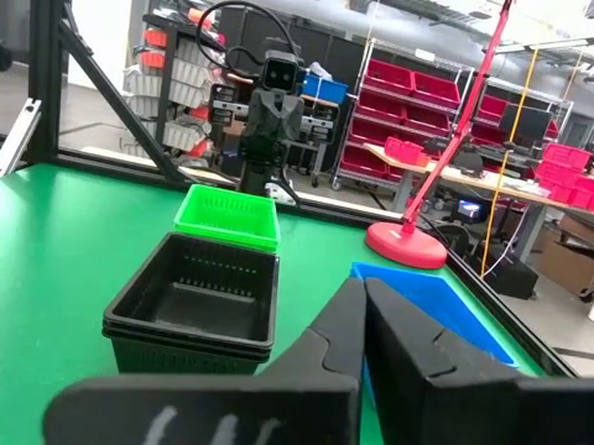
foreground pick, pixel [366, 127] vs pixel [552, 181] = pixel [552, 181]
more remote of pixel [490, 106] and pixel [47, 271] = pixel [490, 106]
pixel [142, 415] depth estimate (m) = 0.04
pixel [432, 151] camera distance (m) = 3.25
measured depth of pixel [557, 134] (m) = 4.58
